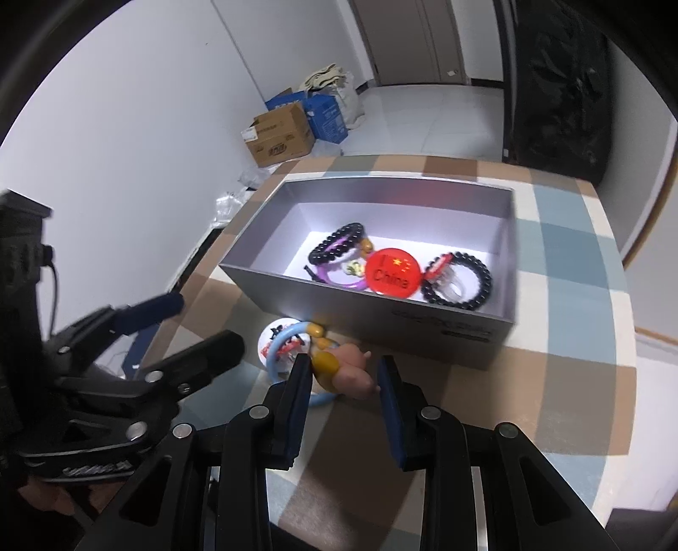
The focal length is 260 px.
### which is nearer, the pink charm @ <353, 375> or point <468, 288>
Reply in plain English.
In this photo, of the pink charm @ <353, 375> and point <468, 288>, the one closer to the camera is the pink charm @ <353, 375>.

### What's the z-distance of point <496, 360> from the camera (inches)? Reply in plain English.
In this image, the depth of point <496, 360> is roughly 5.5 in.

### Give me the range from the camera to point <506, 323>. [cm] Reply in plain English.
Measured from the camera, point <506, 323> is 9.1 cm away.

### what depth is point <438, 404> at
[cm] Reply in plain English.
The z-distance from the camera to point <438, 404> is 13.6 cm.

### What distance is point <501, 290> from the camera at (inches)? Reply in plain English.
The range from the camera to point <501, 290> is 5.4 in.

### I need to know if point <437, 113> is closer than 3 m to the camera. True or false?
true

